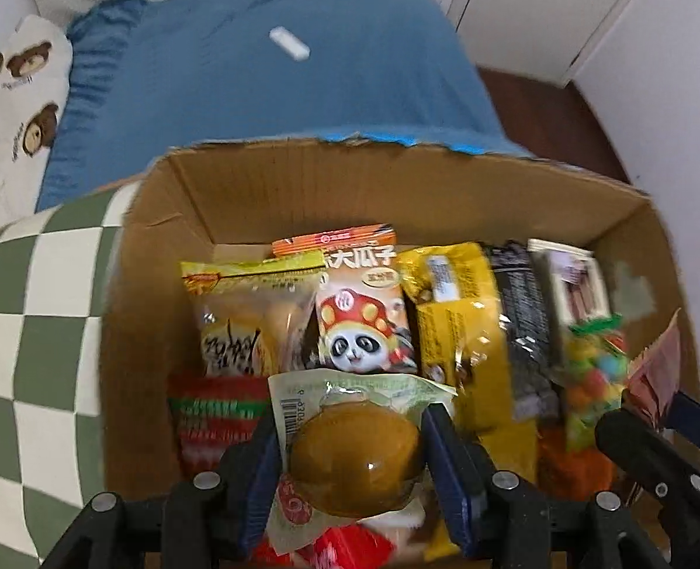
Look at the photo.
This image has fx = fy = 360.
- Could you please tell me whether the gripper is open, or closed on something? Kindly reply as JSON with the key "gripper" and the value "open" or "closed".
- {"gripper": "closed"}
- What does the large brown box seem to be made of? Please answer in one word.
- Cardboard
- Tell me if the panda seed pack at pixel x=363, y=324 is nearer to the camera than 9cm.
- No.
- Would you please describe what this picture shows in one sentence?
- A gripper holds a clear-fronted packet with a rounded brown item inside, above an open cardboard box full of colourful snack packets, with blue and green-checked fabric around it.
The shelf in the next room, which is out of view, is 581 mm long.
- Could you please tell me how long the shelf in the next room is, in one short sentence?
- The shelf in the next room is 581 mm long.
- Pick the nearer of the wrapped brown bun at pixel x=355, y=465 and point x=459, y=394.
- The wrapped brown bun at pixel x=355, y=465.
